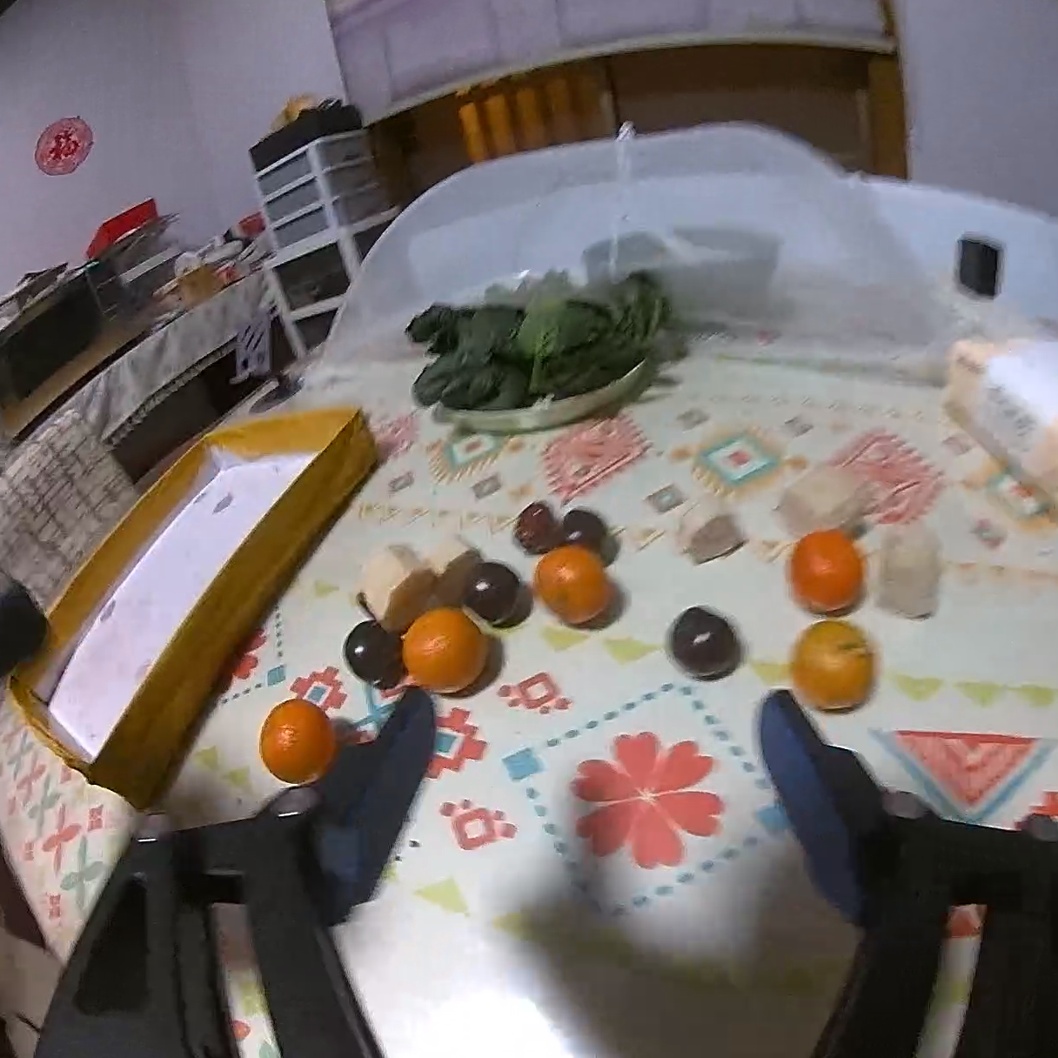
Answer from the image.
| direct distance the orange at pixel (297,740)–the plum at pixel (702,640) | 16.5 cm |
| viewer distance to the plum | 19.7 cm |
